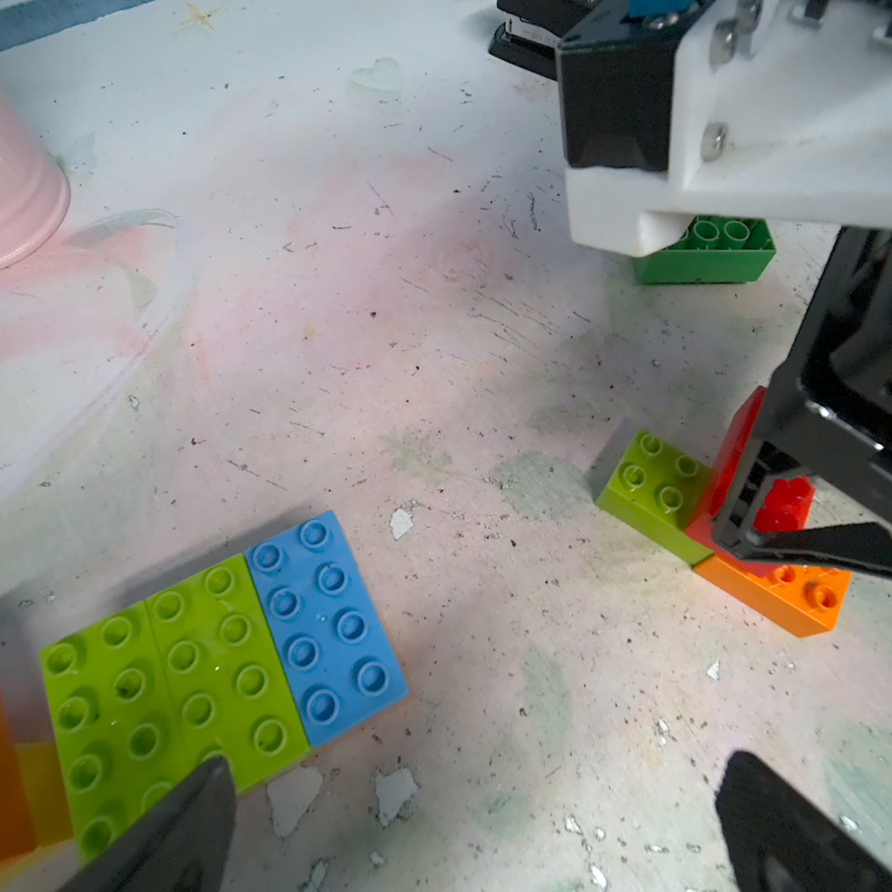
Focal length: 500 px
(1) If you packed items into a bag while scanning the picture left to right, would the green brick at (654, 487) go in after the lime brick at (124, 757)?
Solution: Yes
(2) If objects were handed over in order from the top of the image to the bottom, which of the blue brick at (332, 645) or the green brick at (654, 487) would be handed over last?
Solution: The blue brick
(3) If you extend the line from the green brick at (654, 487) through the lime brick at (124, 757) beyond the lime brick at (124, 757), does it keep heading right or left horizontally?
Solution: Left
(4) Moving your eyes upward from the bottom of the picture, which do you hit first: the green brick at (654, 487) or the blue brick at (332, 645)?
Solution: The blue brick
(5) Fill the blank with right or left so the sentence is correct for the camera view: 'The gripper is not to the ___ of the blue brick at (332, 645).'
Solution: Left
